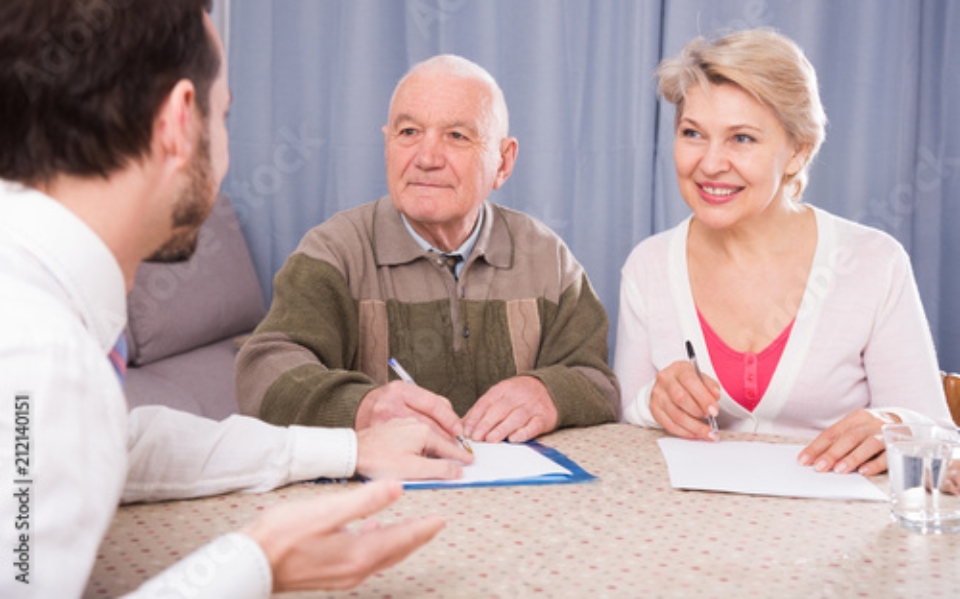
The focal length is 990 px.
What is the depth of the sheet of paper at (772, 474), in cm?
119.9
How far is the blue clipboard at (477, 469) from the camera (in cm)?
114.7
